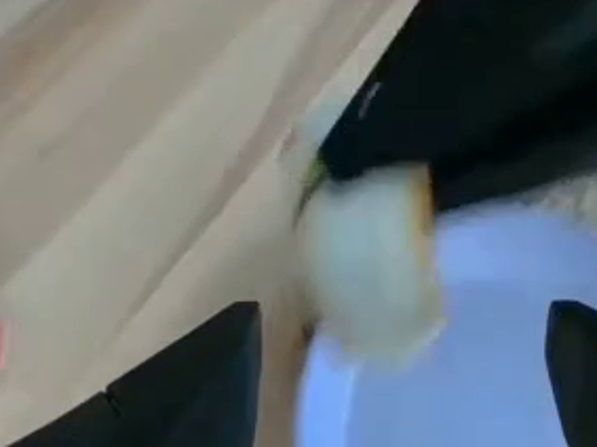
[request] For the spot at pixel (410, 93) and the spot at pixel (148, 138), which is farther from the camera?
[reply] the spot at pixel (148, 138)
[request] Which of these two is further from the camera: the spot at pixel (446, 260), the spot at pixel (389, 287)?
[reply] the spot at pixel (446, 260)
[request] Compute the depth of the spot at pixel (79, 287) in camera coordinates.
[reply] 27.8 centimetres
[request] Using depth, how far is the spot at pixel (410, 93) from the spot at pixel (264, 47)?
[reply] 24.6 centimetres
